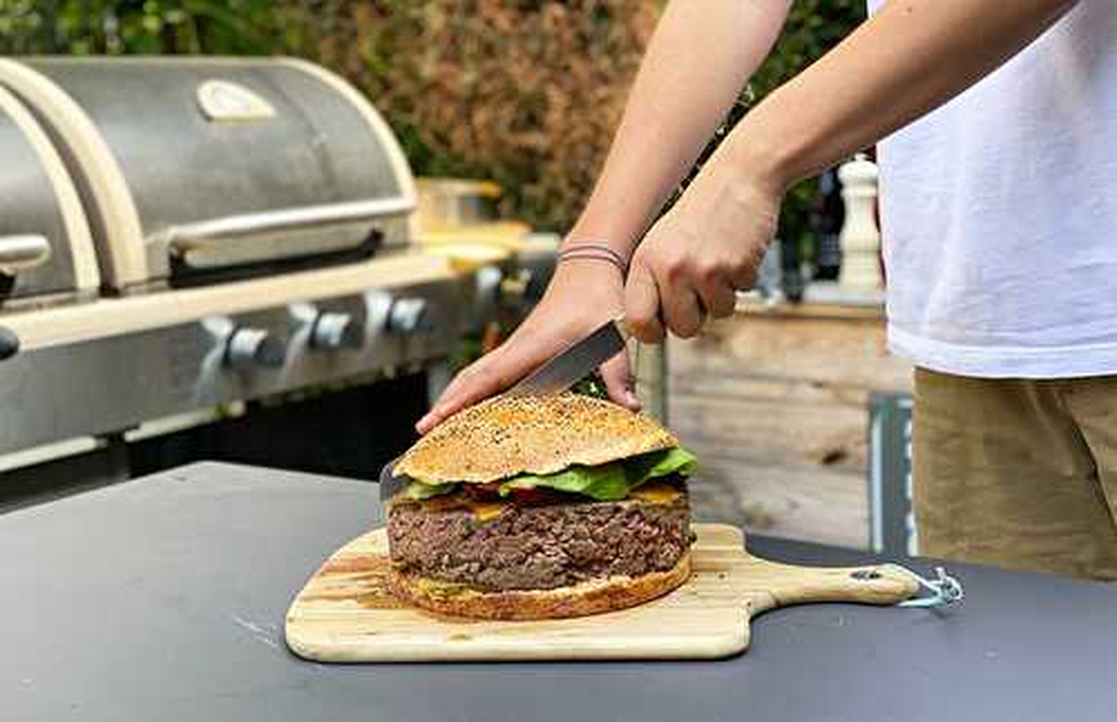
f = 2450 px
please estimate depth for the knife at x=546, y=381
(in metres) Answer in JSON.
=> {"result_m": 1.9}
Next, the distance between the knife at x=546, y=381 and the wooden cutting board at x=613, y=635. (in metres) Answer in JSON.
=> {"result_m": 0.3}
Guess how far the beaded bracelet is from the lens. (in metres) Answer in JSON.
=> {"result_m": 2.0}
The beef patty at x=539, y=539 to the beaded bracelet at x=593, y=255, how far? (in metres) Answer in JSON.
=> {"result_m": 0.3}
